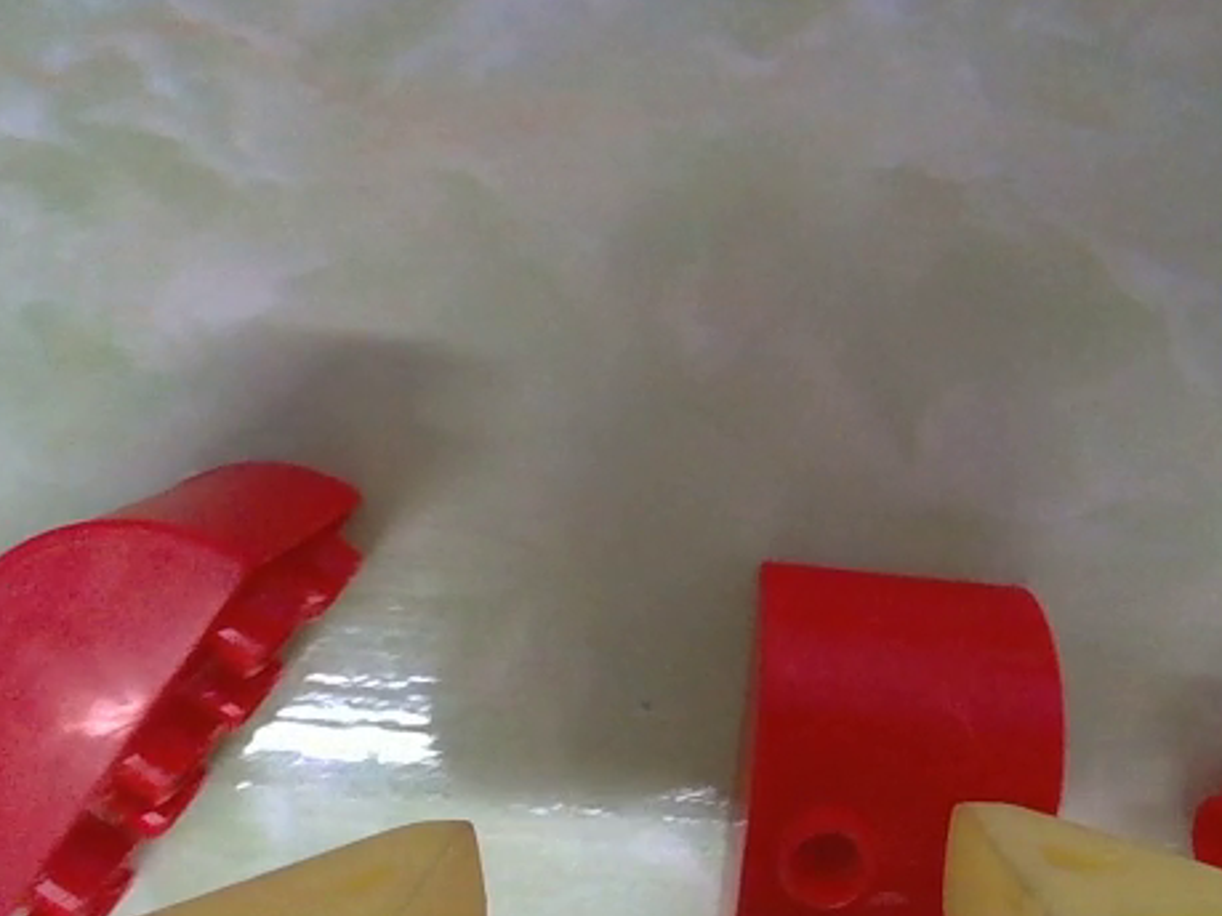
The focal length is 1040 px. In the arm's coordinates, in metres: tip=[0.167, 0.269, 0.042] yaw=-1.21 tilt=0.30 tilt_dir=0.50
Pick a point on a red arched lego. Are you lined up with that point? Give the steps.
Red arched lego: at (887, 722)
Going straight down, the gripper lands at: (719, 767)
Error right in the image ≈ 0.017 m
Error up in the image ≈ 0.009 m
Image right, in the arm's axes = (cos(yaw), sin(yaw)) = (cos(-1.21), sin(-1.21)) = (0.353, -0.936)
Image up, in the arm's axes = (-sin(yaw), cos(yaw)) = (0.936, 0.353)
Move = error right * image right + error up * image up = 0.017 * (0.353, -0.936) + 0.009 * (0.936, 0.353) = (0.014, -0.013) m
Target = tip + move = (0.167, 0.269) + (0.014, -0.013) = (0.181, 0.256) m
Distance to move = sqrt(0.014^2 + (-0.013)^2) = 0.019 m
Lined up (within 0.02 m)? 0.019 < 0.02, so yes
